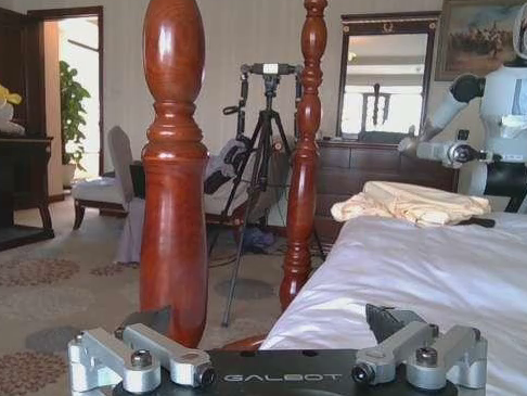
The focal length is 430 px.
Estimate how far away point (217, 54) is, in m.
3.897
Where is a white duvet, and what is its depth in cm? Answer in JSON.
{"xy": [513, 280], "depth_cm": 72.5}
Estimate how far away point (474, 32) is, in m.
3.215
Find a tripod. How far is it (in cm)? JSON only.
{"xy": [260, 143], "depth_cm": 228.9}
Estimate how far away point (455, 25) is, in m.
3.242
